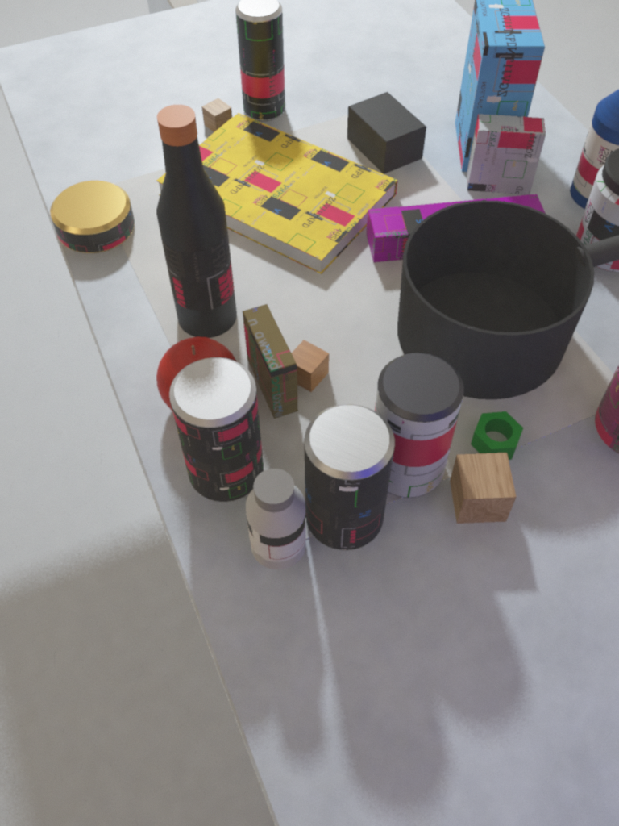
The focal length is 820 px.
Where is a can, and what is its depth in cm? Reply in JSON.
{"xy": [93, 216], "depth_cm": 86.2}
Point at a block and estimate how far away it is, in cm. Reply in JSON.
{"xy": [216, 114], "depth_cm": 98.0}
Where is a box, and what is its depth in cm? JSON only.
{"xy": [498, 66], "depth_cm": 84.7}
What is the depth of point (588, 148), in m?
0.87
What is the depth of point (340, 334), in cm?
81.3
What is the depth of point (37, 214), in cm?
195.4
